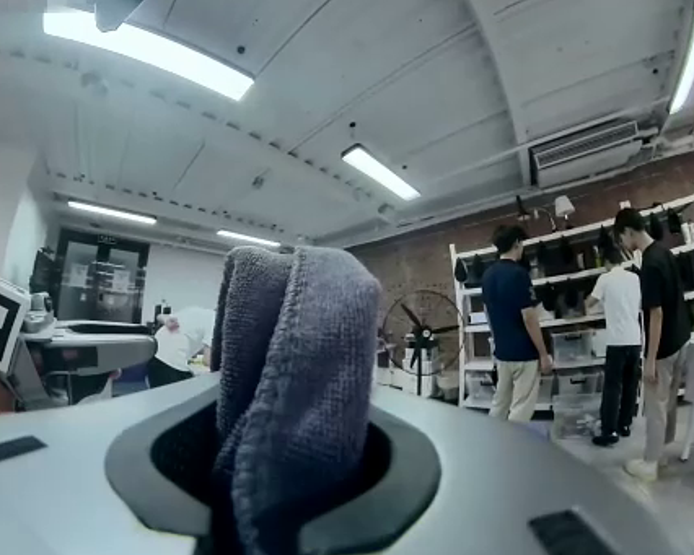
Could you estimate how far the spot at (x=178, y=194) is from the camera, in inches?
113.7 in

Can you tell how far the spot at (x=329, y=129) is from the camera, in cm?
209.6 cm

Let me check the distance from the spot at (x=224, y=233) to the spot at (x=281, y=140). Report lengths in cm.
207.4 cm

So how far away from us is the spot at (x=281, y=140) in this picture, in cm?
215.6 cm

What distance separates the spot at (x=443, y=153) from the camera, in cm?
261.2 cm

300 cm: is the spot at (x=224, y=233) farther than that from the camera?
yep

